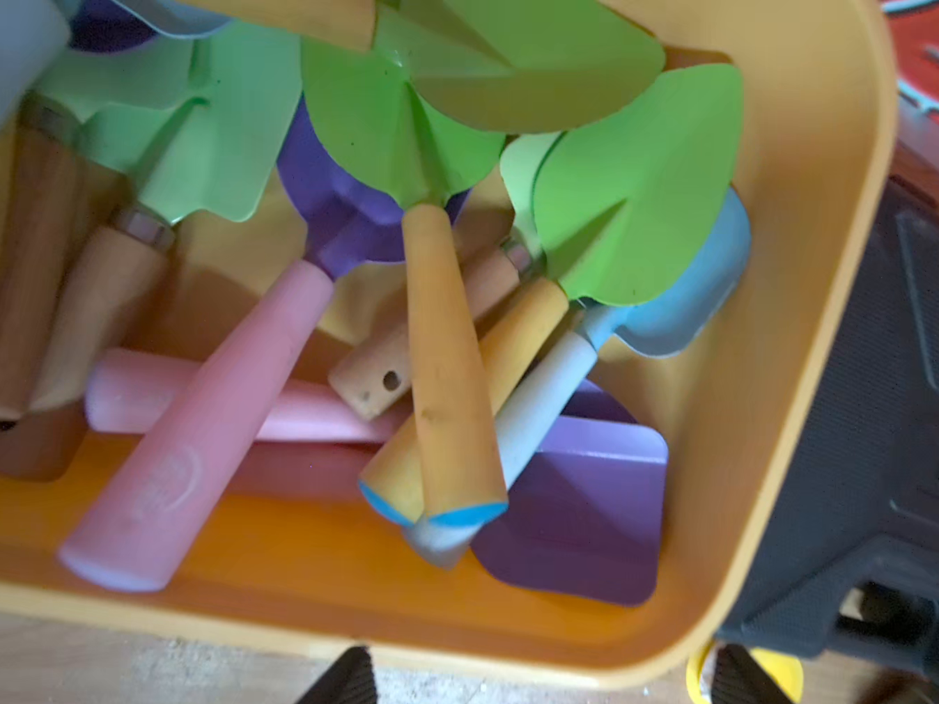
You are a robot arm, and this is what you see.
Operator: To grasp the green blade @ column 637, row 175, what opening width is needed?
Robot: 7.7 cm
Operator: Tell me the distance between the orange handle @ column 372, row 375 and the green blade @ column 637, row 175.
Robot: 13.4 cm
Operator: Of the two, the green blade @ column 637, row 175 and the orange handle @ column 372, row 375, which one is farther back?
Robot: The green blade
